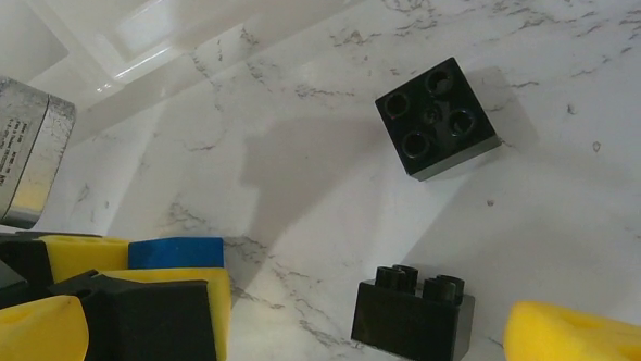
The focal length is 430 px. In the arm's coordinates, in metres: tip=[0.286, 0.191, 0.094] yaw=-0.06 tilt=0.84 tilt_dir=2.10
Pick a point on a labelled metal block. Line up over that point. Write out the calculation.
Labelled metal block: at (11, 154)
Where the gripper would land: (380, 303)
Gap right in the picture ≈ -0.079 m
Gap up in the picture ≈ 0.042 m
Picture right, in the arm's axes = (cos(yaw), sin(yaw)) = (cos(-0.06), sin(-0.06)) = (0.998, -0.060)
Picture up, in the arm's axes = (-sin(yaw), cos(yaw)) = (0.060, 0.998)
Move = gap right × picture right + gap up × picture up = -0.079 × (0.998, -0.060) + 0.042 × (0.060, 0.998) = (-0.076, 0.047) m
Target = tip + move = (0.286, 0.191) + (-0.076, 0.047) = (0.210, 0.238) m
Length of the move = √((-0.076)² + 0.047²) = 0.089 m
Lined up to begin with (within 0.02 m)? 0.089 ≥ 0.02, so no
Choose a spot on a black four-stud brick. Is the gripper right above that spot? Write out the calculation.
Black four-stud brick: at (440, 120)
Where the gripper would land: (380, 303)
Gap right in the picture ≈ 0.020 m
Gap up in the picture ≈ 0.060 m
Picture right, in the arm's axes = (cos(yaw), sin(yaw)) = (cos(-0.06), sin(-0.06)) = (0.998, -0.060)
Picture up, in the arm's axes = (-sin(yaw), cos(yaw)) = (0.060, 0.998)
Move = gap right × picture right + gap up × picture up = 0.020 × (0.998, -0.060) + 0.060 × (0.060, 0.998) = (0.024, 0.059) m
Target = tip + move = (0.286, 0.191) + (0.024, 0.059) = (0.310, 0.250) m
Length of the move = √(0.024² + 0.059²) = 0.064 m
Lined up (within 0.02 m)? 0.064 ≥ 0.02, so no
